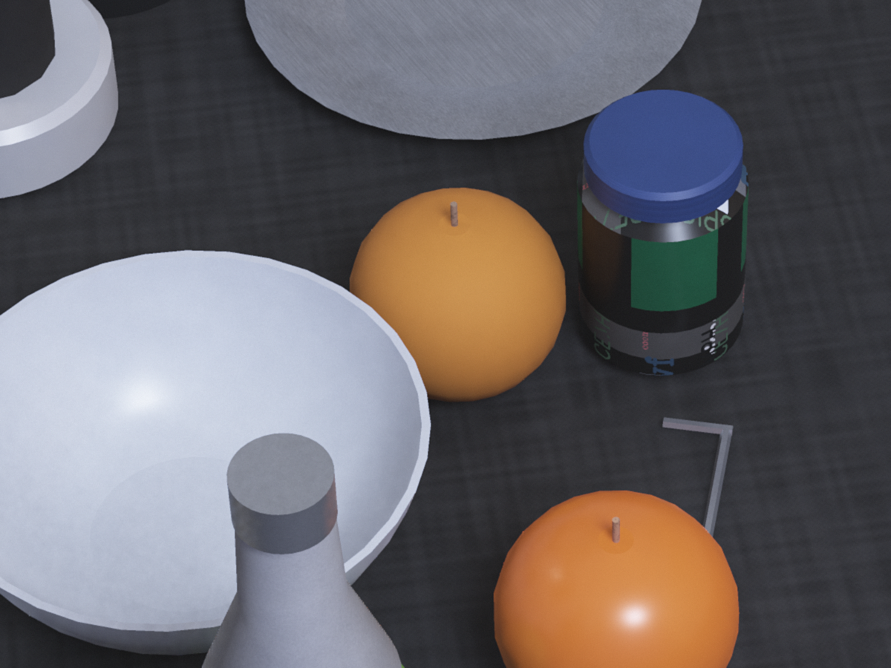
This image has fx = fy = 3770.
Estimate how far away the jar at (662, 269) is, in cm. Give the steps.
Physical size ≈ 10.5 cm
Endpoints: (662, 90), (662, 375)
Apparent size = 375 − 90 = 285 px
Distance = focal length × physical size / apparent size = 3770 × 10.5 / 285 = 138.9 cm
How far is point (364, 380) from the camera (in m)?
1.330
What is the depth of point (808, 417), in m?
1.360
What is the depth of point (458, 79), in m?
1.481
